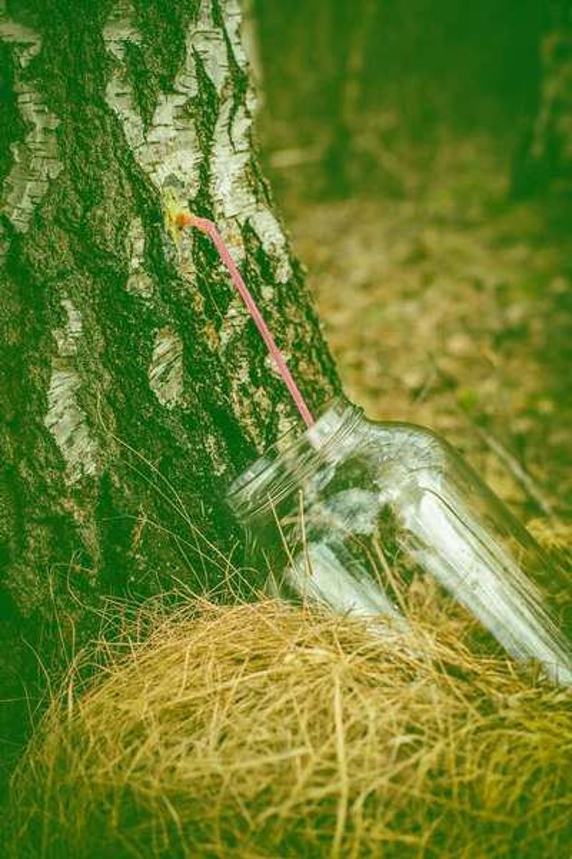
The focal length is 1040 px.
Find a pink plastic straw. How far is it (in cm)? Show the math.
Location: (252, 309)
Edge pixels: (193, 215), (312, 425)
Size in pixels = √((312 − 193)² + (425 − 215)²) = 241 px
Physical size ≈ 13.0 cm
Depth = focal length × physical size ÷ size in pixels = 1040 × 13.0 ÷ 241 = 56.1 cm
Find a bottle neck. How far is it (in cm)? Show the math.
Location: (295, 461)
Edge pixels: (233, 513), (361, 408)
Size in pixels = √((361 − 233)² + (513 − 408)²) = 166 px
Physical size ≈ 8.7 cm
Depth = focal length × physical size ÷ size in pixels = 1040 × 8.7 ÷ 166 = 54.5 cm
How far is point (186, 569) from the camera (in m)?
0.602
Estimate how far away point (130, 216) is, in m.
0.552
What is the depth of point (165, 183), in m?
0.553
